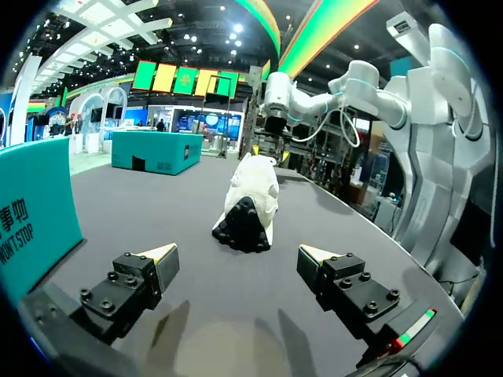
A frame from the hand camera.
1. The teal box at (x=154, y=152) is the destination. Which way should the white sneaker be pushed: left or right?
Left
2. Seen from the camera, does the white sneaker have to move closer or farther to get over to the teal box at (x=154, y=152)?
Farther
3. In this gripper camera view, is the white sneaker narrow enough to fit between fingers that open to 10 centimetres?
Yes
